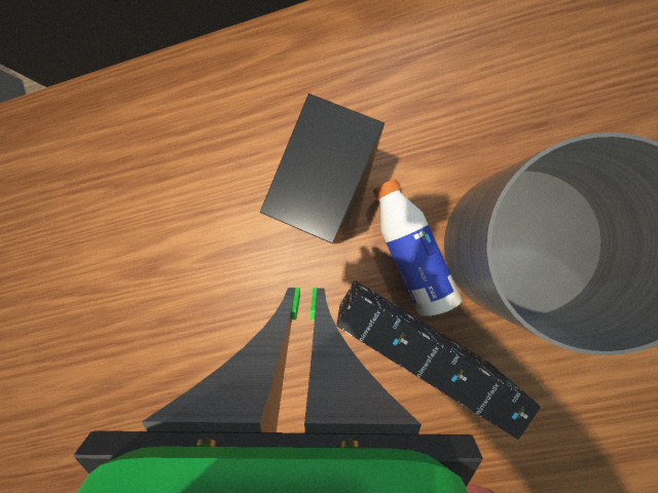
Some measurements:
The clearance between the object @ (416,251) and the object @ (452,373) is 0.3 in.
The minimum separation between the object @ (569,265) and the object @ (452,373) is 2.1 in.
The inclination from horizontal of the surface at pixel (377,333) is 0 deg.
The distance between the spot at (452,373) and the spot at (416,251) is 4.8 in.
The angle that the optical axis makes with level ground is 85 deg.
